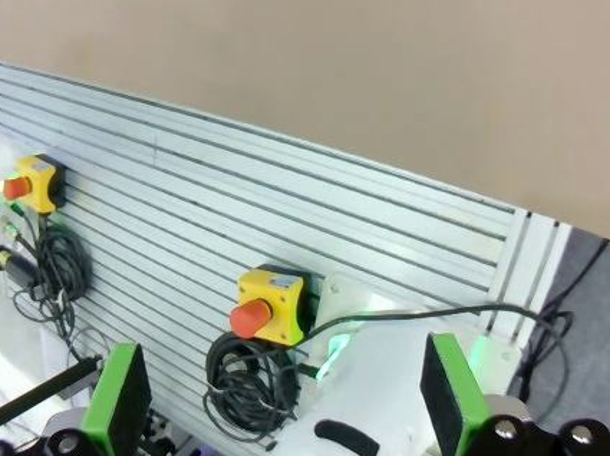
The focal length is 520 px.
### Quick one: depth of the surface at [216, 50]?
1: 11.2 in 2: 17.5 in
2: 17.5 in

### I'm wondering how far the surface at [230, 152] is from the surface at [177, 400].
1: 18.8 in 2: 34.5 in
1: 18.8 in

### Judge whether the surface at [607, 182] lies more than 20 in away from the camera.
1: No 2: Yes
1: No

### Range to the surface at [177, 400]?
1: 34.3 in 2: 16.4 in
1: 34.3 in

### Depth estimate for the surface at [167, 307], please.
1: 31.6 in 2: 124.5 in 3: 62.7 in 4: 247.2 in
1: 31.6 in

